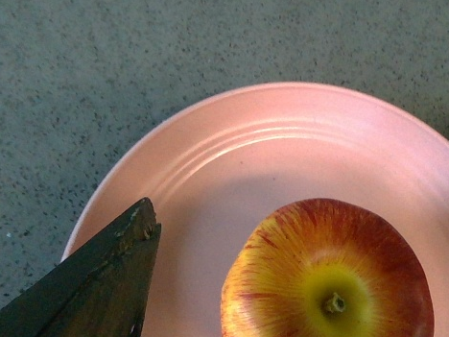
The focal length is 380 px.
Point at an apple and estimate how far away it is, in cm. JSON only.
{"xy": [328, 279], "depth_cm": 11.8}
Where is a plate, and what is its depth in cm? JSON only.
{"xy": [256, 147], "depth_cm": 20.5}
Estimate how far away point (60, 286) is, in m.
0.067
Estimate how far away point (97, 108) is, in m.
0.222
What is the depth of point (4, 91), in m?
0.225
